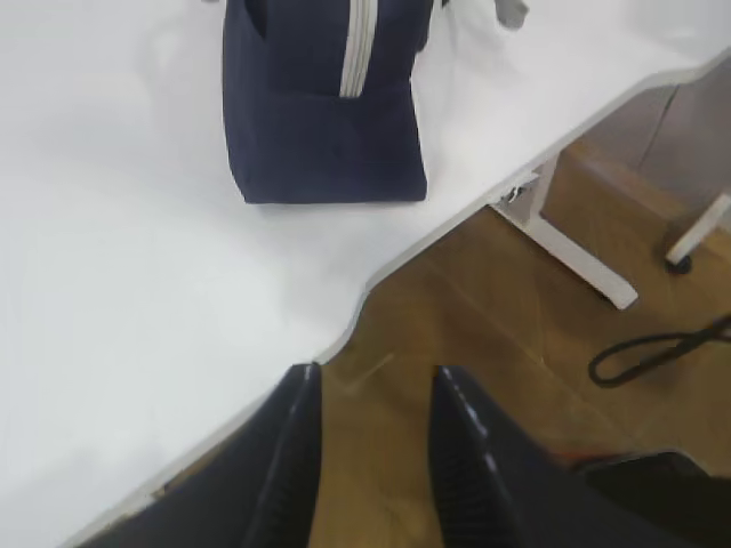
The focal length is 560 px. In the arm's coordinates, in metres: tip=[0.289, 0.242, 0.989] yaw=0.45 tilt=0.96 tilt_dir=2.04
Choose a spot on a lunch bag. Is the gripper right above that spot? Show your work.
Lunch bag: pixel (324, 126)
Going straight down, the gripper lands at: (384, 545)
Offset right in the picture ≈ -0.037 m
Offset up in the picture ≈ 0.254 m
Picture right, in the arm's axes = (cos(yaw), sin(yaw)) = (cos(0.45), sin(0.45)) = (0.900, 0.435)
Picture up, in the arm's axes = (-sin(yaw), cos(yaw)) = (-0.435, 0.900)
Move = offset right * picture right + offset up * picture up = -0.037 * (0.900, 0.435) + 0.254 * (-0.435, 0.900) = (-0.144, 0.213) m
Target = tip + move = (0.289, 0.242) + (-0.144, 0.213) = (0.145, 0.455) m
Length of the move = sqrt((-0.144)^2 + 0.213^2) = 0.257 m
Lined up (within 0.02 m)? 0.257 >= 0.02, so no
